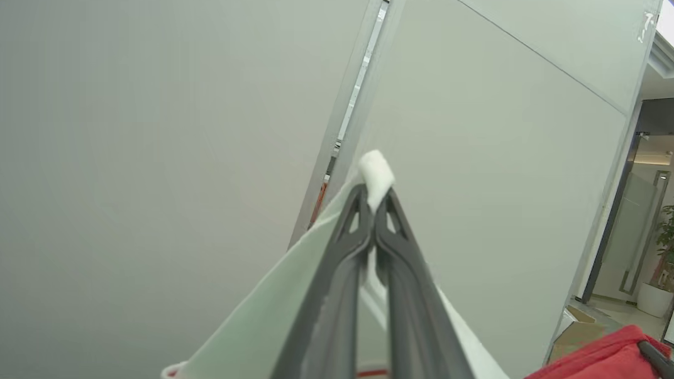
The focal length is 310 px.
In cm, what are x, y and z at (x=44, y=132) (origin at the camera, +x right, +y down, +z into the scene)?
(-47.0, -9.1, 50.3)

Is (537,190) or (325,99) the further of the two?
(537,190)

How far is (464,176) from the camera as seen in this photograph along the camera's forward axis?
0.685 meters

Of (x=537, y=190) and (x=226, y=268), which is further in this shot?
(x=537, y=190)

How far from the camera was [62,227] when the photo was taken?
0.545 metres

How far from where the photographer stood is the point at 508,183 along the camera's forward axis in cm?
71.7

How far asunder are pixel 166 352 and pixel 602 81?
122.6cm

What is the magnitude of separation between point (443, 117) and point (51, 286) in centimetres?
82.1

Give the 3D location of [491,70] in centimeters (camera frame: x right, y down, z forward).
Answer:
(35.0, -27.0, 65.4)

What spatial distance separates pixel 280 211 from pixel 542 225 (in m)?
0.666

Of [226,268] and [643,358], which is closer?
[643,358]

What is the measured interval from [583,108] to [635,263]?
3854 mm

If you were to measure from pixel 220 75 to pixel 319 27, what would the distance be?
19.9cm

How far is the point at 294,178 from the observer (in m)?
0.600

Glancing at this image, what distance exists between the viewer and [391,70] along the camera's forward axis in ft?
1.951

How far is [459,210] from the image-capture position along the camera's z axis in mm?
692

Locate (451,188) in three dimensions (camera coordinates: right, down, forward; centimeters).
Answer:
(26.3, -0.2, 68.1)

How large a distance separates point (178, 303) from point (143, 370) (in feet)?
0.594

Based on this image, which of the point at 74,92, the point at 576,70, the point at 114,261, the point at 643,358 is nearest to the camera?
the point at 643,358

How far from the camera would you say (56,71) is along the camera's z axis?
48.8 cm

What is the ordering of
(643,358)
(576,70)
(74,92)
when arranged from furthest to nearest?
(576,70) → (74,92) → (643,358)

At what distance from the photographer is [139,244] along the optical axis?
1.901ft

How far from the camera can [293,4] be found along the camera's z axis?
0.542m
